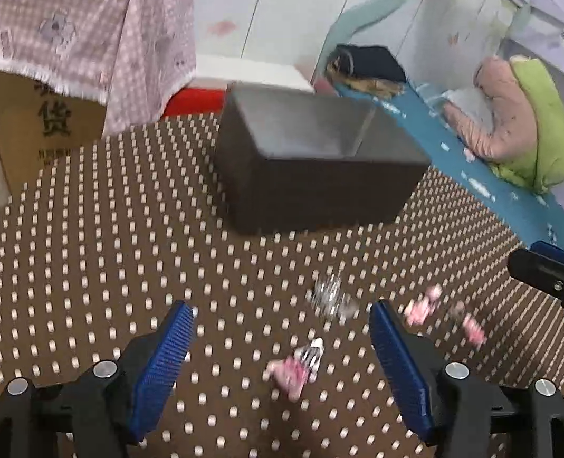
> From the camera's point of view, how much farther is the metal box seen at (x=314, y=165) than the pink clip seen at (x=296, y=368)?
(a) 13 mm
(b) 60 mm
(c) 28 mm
(c)
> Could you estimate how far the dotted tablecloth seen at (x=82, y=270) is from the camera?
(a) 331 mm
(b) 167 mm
(b)
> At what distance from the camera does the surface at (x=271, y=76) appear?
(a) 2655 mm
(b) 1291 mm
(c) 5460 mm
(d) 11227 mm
(b)
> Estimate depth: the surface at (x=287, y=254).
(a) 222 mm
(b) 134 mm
(a)
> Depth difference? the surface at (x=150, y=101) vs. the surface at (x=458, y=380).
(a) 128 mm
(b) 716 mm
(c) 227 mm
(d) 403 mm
(b)
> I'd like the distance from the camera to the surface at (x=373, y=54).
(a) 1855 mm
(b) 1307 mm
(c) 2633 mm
(b)
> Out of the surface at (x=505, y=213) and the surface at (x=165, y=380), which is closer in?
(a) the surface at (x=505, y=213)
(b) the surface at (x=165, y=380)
(b)
